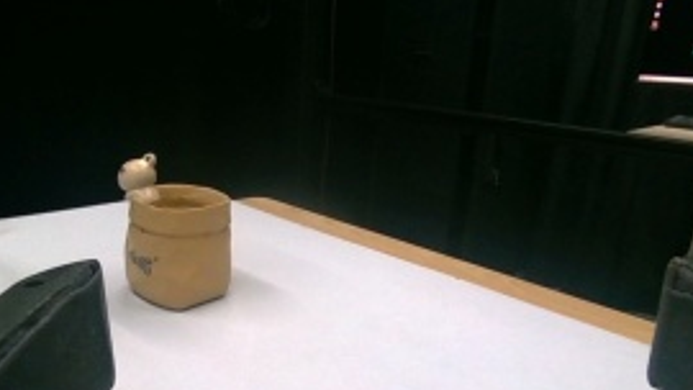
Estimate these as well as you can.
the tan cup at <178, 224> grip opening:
7.4 cm.
